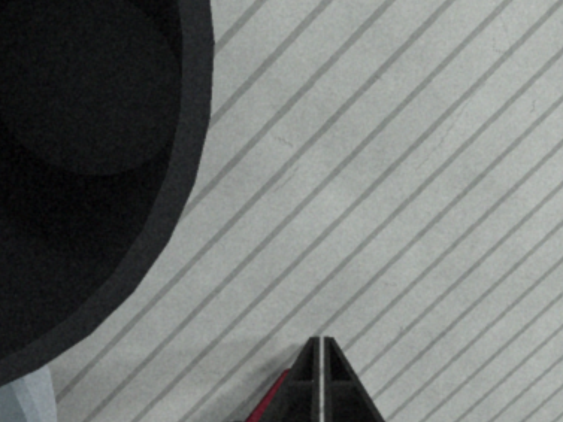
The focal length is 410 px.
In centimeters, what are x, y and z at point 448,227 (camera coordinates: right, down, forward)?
(6.3, 0.6, 14.9)

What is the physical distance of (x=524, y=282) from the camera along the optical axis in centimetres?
15.7

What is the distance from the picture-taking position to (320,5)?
0.130m

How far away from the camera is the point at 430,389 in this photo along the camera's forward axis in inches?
6.49

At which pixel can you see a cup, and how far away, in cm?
(58, 146), 12.9 cm

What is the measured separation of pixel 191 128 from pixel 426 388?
0.163 metres

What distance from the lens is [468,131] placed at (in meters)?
0.142

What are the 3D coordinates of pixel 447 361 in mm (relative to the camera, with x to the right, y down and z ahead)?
(70, 63, 162)

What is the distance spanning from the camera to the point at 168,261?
143 millimetres

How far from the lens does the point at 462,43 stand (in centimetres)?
13.5

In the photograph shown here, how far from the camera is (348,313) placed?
0.154 meters

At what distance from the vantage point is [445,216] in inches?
5.84
